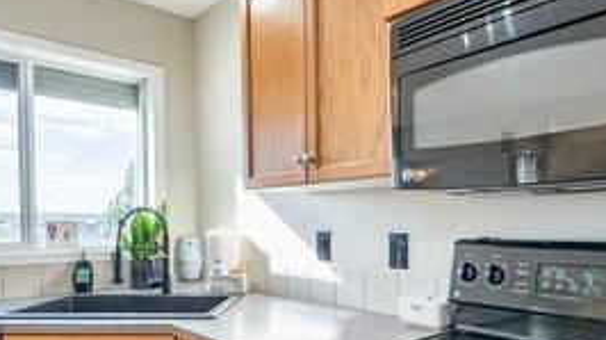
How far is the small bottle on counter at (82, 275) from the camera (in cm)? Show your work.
Edge pixels: (83, 252), (82, 293)
True size: about 18.3 cm
Size in the image = sqrt((83 - 82)^2 + (293 - 252)^2) = 41 px
Focal length: about 510 px
Depth = focal length * true size / size in the image = 510 * 18.3 / 41 = 227.6 cm
